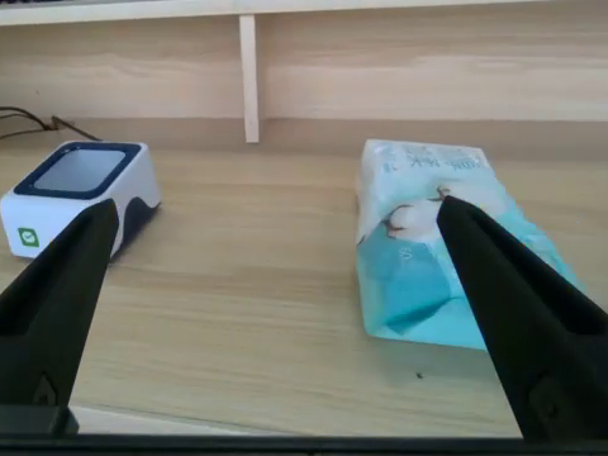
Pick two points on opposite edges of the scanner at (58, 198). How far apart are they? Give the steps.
Physical size ≈ 13.8 cm
Edge pixels: (0, 200), (160, 197)
Apparent size = sqrt((160 - 0)^2 + (200 - 197)^2) = 160 px
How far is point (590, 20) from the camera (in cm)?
46.9
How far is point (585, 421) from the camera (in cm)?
6.8
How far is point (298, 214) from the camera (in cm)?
39.7
